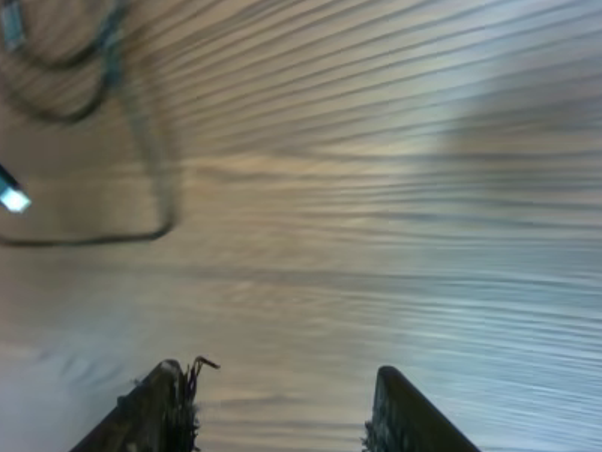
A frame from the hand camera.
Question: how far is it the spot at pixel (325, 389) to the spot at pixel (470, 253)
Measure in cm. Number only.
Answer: 13.2

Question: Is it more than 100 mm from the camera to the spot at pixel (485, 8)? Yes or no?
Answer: Yes.

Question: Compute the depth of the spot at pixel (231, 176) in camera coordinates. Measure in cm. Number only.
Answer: 29.8

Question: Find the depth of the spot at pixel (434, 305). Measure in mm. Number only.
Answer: 263

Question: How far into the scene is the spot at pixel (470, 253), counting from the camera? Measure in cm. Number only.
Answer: 24.6

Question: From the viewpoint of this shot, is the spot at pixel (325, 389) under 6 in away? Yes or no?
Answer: No.

